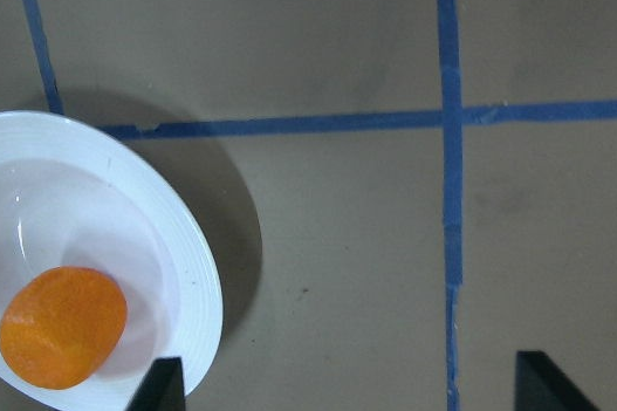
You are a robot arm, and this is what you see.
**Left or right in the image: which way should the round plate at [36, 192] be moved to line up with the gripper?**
Right

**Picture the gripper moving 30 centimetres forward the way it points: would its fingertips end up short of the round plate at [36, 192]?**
No

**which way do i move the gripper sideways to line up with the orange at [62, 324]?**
Left

